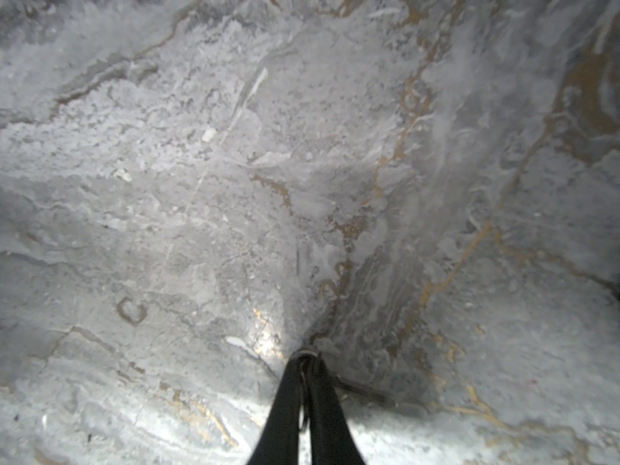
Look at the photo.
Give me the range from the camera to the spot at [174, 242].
around 4.1 inches

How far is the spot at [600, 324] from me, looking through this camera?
around 3.4 inches

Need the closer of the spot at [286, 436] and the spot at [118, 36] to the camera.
the spot at [286, 436]

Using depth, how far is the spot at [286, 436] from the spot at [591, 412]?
around 4.0 inches

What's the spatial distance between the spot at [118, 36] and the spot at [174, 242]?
around 3.1 inches

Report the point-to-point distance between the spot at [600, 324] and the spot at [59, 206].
around 8.2 inches

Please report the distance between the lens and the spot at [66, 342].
around 4.7 inches

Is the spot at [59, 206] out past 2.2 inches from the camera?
yes

